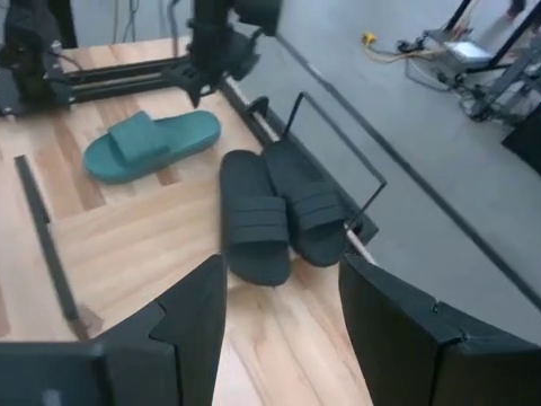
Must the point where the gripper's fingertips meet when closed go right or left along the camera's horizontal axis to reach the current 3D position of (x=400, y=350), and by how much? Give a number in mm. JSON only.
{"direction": "right", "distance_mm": 21}

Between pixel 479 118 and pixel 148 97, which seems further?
pixel 479 118

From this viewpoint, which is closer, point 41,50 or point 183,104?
point 41,50

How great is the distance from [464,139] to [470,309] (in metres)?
1.310

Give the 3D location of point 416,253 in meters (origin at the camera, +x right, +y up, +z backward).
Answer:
(0.701, -0.242, -1.806)

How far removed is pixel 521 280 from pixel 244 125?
5.840ft

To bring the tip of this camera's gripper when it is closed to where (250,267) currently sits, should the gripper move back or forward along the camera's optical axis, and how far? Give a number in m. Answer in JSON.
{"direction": "forward", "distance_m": 0.398}

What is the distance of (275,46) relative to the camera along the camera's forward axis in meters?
2.673

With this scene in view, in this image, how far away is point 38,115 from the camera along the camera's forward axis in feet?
2.147

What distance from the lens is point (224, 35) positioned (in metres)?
0.557

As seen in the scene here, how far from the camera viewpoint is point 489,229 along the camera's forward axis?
2.038 m

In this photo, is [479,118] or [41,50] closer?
[41,50]

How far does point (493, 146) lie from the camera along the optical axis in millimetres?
2551

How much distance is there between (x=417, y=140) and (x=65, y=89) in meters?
2.182

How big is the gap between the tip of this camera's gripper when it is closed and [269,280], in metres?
0.406

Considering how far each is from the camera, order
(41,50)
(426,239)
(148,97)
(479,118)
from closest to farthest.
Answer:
1. (41,50)
2. (148,97)
3. (426,239)
4. (479,118)

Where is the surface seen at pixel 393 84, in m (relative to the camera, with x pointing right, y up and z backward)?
(0.906, 0.878, -2.751)

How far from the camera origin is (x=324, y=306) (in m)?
0.572

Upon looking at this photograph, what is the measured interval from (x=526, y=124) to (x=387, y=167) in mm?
1108

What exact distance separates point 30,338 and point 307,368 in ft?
1.189

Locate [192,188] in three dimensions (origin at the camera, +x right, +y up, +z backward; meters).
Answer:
(-0.127, 0.023, -0.586)

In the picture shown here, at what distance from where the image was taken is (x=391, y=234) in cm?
184.4

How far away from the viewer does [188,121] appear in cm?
70.1

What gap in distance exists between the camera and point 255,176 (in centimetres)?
59.2

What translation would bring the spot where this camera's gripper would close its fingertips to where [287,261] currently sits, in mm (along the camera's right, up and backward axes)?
(20, -64, -418)

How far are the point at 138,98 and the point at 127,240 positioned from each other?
1.221 feet

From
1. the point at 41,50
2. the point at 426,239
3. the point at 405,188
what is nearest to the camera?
the point at 41,50
